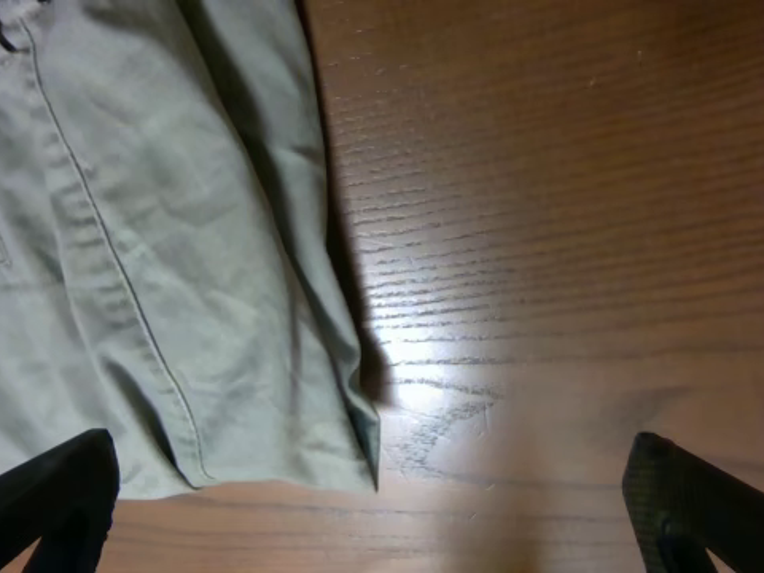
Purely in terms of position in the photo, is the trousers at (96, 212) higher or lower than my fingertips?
The trousers at (96, 212) is higher in the photo.

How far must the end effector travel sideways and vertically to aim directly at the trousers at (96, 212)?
Go 10.8 centimetres left and 1.3 centimetres up.

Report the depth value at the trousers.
20.3 centimetres from the camera.

